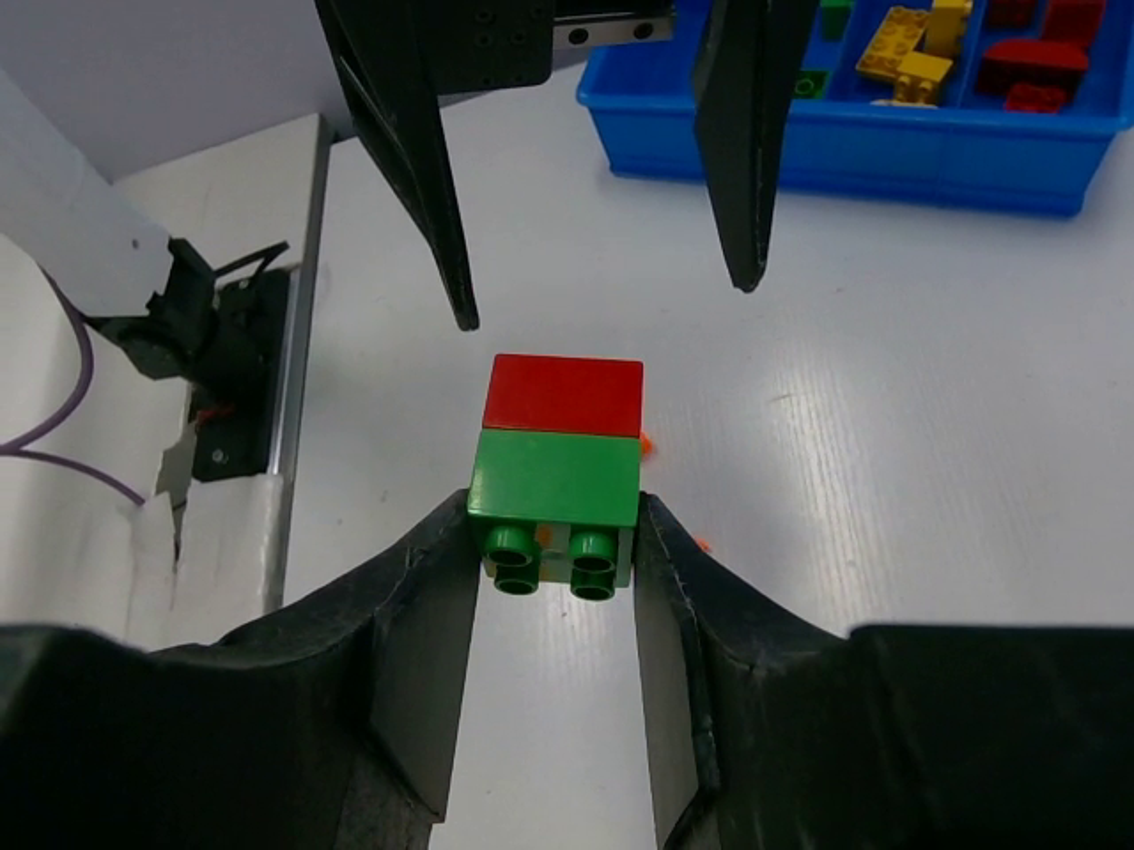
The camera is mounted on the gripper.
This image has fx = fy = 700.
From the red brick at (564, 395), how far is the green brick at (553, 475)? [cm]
approx. 1.8 centimetres
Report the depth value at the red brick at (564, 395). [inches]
approx. 5.5 inches
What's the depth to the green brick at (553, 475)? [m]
approx. 0.130 metres
